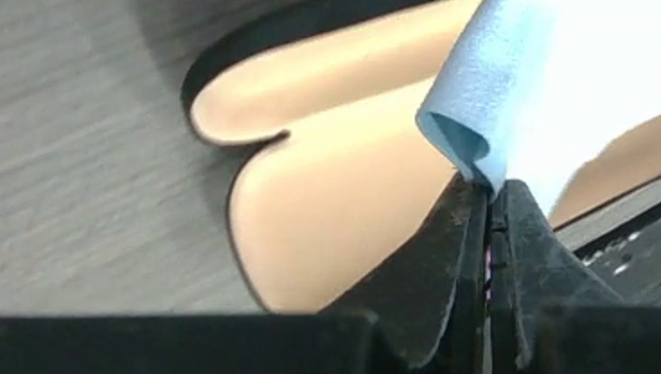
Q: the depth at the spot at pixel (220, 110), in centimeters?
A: 20.6 centimeters
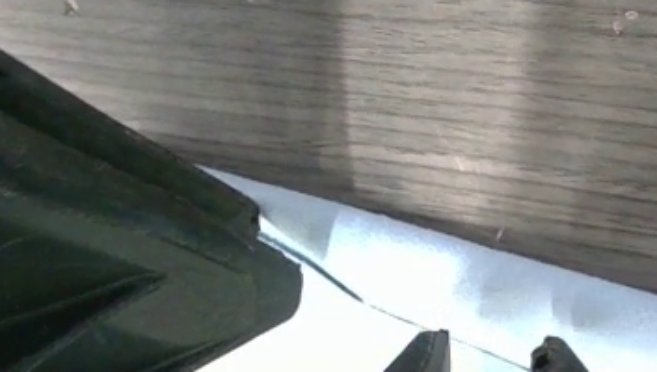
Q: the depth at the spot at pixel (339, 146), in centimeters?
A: 16.5 centimeters
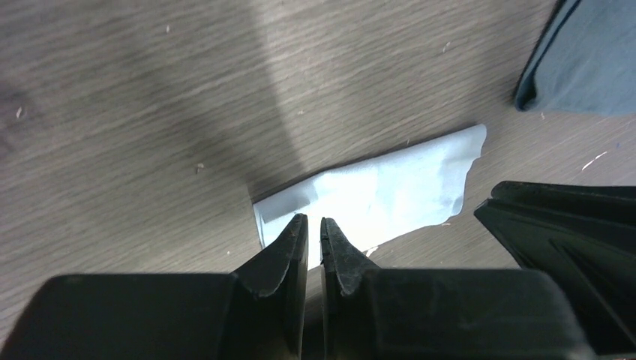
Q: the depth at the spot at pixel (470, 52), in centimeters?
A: 15.1 centimeters
